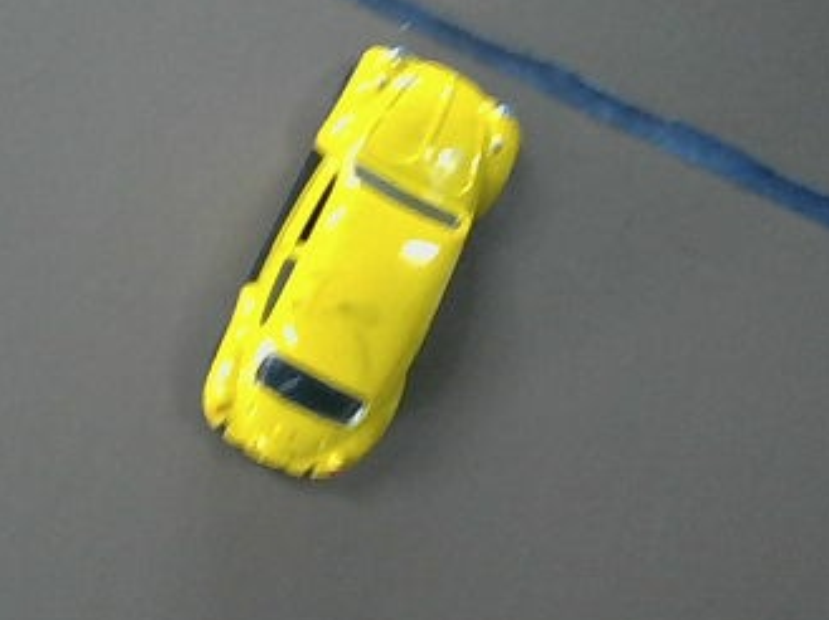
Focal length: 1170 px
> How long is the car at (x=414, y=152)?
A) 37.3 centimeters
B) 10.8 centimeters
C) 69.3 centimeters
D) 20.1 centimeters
B
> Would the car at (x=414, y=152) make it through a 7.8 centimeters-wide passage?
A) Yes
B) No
A
